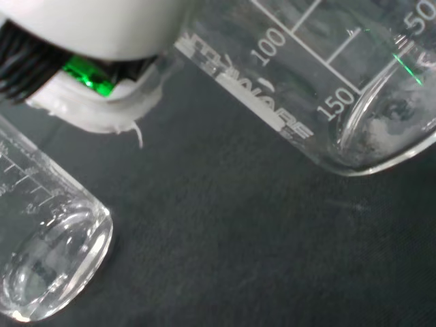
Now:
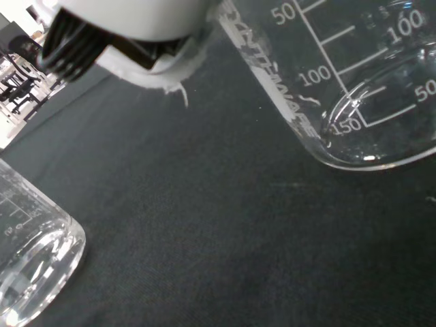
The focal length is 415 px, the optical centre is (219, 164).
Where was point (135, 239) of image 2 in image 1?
[171, 236]
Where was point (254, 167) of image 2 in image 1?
[307, 177]
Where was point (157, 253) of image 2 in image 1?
[200, 259]
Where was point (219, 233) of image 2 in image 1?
[272, 250]
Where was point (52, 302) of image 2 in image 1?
[82, 292]
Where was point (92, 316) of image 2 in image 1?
[131, 319]
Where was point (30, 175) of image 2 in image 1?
[34, 129]
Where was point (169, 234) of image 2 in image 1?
[211, 238]
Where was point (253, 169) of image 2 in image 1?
[306, 178]
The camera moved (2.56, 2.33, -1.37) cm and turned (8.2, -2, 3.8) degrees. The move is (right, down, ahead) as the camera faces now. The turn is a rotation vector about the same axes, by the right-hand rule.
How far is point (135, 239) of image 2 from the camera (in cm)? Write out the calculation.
Match in image 1: (171, 236)
Lens distortion: small
Without the rotation = (171, 236) rotated by (-8.2, 2, -3.8) degrees = (191, 301)
Parallax in y = 301 - 239 = 62 px
Pixels from centre = 301 - 164 = 137 px
Depth = (focal length · move down - pixels from centre · move ahead) / parallax = (415 · 2.33 - 137 · (-1.37)) / 62 = (966.95 - (-187.69)) / 62 = 1154.64 / 62 = 18.6 cm
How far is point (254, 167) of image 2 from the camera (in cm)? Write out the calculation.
Match in image 1: (307, 177)
Lens distortion: small
Without the rotation = (307, 177) rotated by (-8.2, 2, -3.8) degrees = (326, 231)
Parallax in x = 326 - 254 = 72 px
Pixels from centre = 326 - 219 = 107 px
Depth = (focal length · move right - pixels from centre · move ahead) / parallax = (415 · 2.56 - 107 · (-1.37)) / 72 = (1062.4 - (-146.59)) / 72 = 1208.99 / 72 = 16.8 cm
